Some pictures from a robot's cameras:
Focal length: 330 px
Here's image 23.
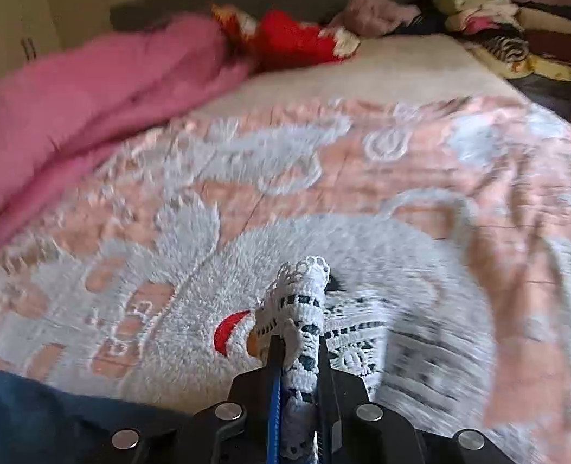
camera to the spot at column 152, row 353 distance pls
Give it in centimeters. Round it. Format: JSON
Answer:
{"value_cm": 24}
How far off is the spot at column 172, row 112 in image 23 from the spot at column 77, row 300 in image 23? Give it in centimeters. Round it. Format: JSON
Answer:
{"value_cm": 57}
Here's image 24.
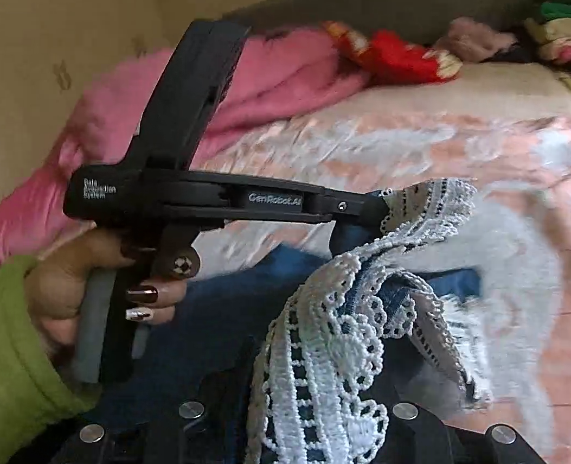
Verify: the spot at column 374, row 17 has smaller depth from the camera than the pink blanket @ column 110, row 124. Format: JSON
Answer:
{"value": false}
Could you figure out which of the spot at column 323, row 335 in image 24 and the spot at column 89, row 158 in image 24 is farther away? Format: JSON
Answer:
{"value": "spot at column 89, row 158 in image 24"}
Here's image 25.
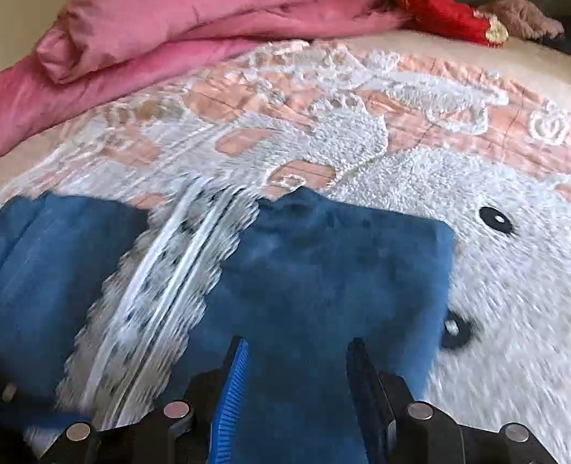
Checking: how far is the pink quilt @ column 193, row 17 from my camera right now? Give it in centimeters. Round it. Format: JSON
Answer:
{"value_cm": 48}
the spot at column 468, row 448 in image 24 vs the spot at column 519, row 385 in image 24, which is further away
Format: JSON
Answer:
{"value": "spot at column 519, row 385 in image 24"}
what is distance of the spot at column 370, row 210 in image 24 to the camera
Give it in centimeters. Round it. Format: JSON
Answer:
{"value_cm": 18}
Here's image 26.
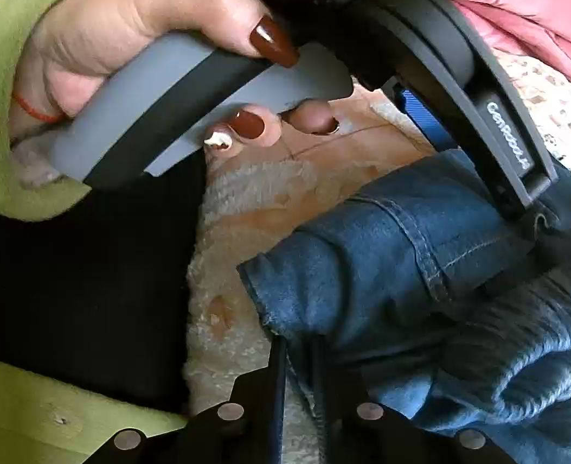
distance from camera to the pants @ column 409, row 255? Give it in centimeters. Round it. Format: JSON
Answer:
{"value_cm": 12}
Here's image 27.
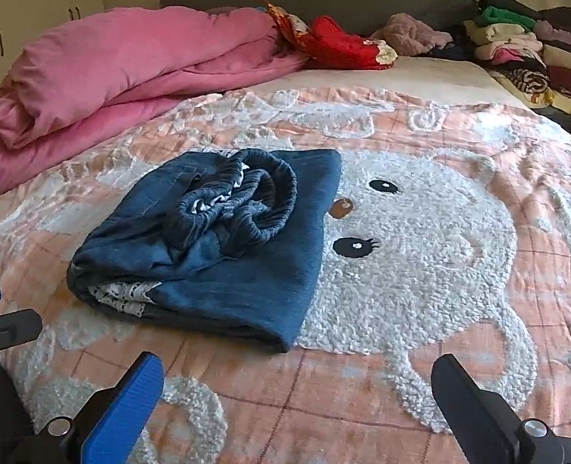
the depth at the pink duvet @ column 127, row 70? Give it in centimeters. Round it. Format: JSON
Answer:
{"value_cm": 56}
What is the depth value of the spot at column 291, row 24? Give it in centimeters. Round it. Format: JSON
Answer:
{"value_cm": 111}
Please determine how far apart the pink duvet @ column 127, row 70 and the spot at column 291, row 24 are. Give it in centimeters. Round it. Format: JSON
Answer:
{"value_cm": 80}
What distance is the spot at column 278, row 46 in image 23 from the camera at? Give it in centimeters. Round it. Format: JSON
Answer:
{"value_cm": 87}
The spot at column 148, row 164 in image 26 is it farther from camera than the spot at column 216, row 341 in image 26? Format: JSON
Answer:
{"value": false}
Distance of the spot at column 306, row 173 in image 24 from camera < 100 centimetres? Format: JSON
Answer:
{"value": true}
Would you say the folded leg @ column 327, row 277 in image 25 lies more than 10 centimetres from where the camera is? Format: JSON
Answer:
{"value": true}
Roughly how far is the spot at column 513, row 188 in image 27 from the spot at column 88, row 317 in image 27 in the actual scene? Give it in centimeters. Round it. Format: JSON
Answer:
{"value_cm": 44}
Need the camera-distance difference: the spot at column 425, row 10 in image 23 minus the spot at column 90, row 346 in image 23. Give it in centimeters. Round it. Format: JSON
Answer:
{"value_cm": 105}
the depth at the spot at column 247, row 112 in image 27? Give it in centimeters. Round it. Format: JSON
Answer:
{"value_cm": 58}
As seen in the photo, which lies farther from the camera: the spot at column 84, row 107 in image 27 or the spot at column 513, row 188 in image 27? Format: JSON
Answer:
{"value": "spot at column 84, row 107 in image 27"}
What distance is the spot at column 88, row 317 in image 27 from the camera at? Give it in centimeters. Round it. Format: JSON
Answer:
{"value_cm": 23}
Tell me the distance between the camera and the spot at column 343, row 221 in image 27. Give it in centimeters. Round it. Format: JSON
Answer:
{"value_cm": 28}
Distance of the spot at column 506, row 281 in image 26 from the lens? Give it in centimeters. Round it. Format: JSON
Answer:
{"value_cm": 12}
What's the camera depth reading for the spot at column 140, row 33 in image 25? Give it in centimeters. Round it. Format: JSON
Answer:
{"value_cm": 44}
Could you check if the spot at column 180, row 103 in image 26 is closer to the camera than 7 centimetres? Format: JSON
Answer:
{"value": false}
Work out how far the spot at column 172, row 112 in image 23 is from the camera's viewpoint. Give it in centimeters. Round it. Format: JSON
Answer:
{"value_cm": 75}
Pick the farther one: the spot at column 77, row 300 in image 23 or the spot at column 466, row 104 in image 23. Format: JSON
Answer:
{"value": "spot at column 466, row 104 in image 23"}
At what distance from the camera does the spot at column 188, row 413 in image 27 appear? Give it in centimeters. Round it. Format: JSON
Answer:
{"value_cm": 17}
